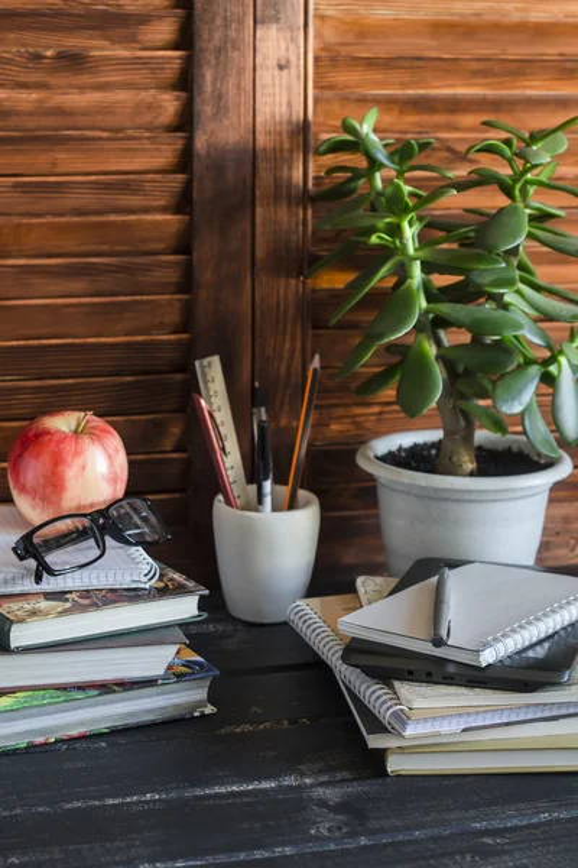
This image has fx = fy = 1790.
Edge to edge, the black pen located at (x=441, y=609) spans 0.01 m.
The ceramic pencil holder located at (x=266, y=554) is at a depth of 1.33 m.
The physical width of the red apple located at (x=67, y=466) comes out to 0.08 m.
